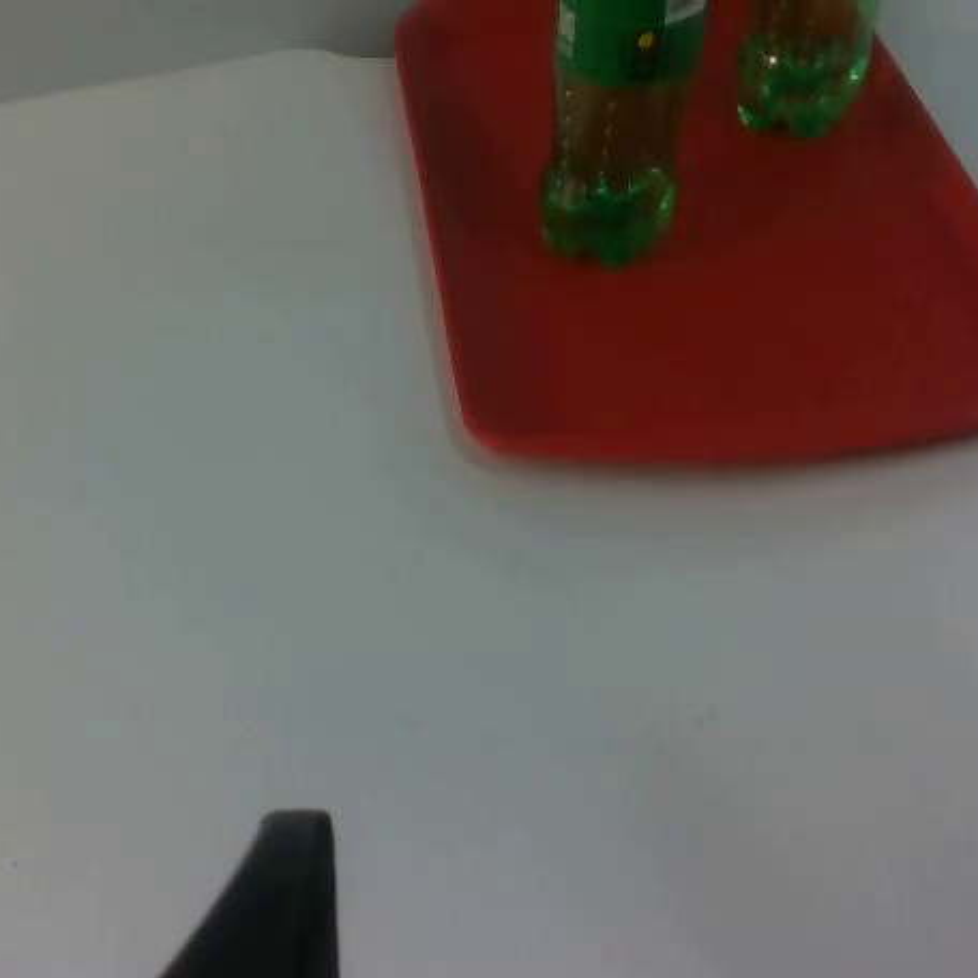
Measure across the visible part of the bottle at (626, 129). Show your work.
Real span ≈ 5.2 cm
Opposite edges: (556, 122), (675, 134)
Span in the image = √((675 − 556)² + (134 − 122)²) = 120 px
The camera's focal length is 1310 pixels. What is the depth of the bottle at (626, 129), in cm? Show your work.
Depth = focal length × real span / span in the image = 1310 × 5.2 / 120 = 56.8 cm
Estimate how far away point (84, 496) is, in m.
0.535
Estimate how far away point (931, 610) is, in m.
0.484
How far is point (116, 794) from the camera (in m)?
0.447
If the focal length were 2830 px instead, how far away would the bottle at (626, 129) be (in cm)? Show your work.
Depth = focal length × real span / span in the image = 2830 × 5.2 / 120 = 122.6 cm
